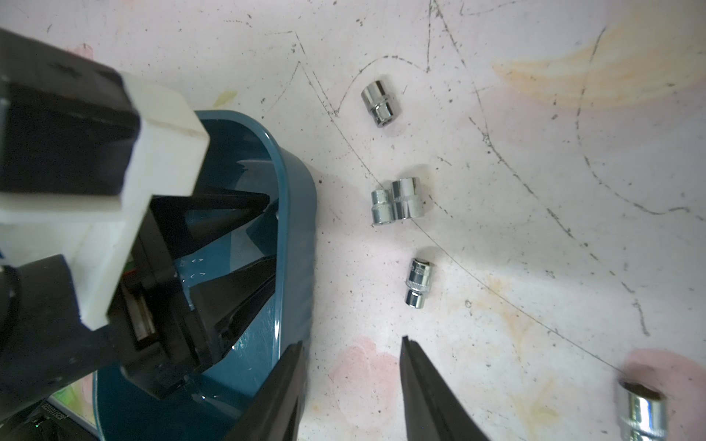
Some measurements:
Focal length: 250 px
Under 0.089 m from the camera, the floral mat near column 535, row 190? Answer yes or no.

No

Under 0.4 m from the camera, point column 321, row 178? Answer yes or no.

Yes

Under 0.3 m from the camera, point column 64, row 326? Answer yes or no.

Yes

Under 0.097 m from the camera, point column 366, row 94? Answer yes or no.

No

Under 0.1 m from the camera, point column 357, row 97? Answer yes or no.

No

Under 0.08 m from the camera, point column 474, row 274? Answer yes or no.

No

